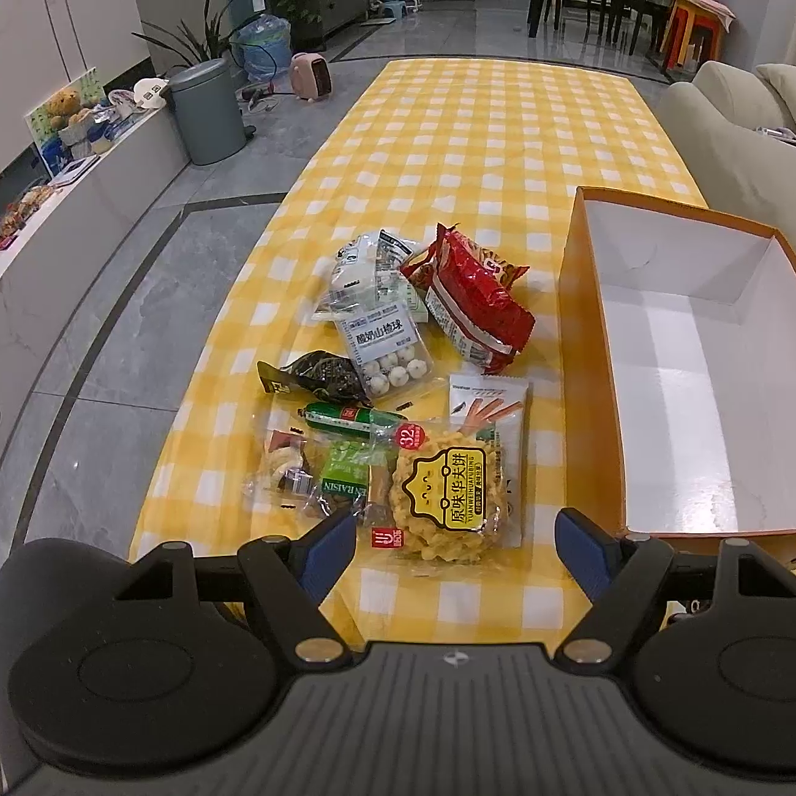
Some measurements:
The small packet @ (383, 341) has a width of 5.8 centimetres.
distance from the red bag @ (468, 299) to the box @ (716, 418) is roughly 24.4 centimetres
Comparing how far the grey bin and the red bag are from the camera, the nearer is the red bag.
